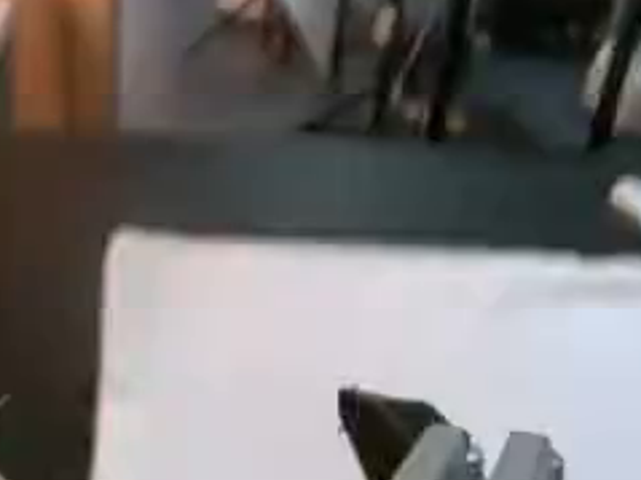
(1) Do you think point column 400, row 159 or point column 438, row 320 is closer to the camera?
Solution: point column 438, row 320
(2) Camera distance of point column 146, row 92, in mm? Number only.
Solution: 3212
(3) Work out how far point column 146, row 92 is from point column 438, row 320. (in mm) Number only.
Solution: 2851
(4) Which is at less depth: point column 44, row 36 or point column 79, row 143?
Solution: point column 79, row 143
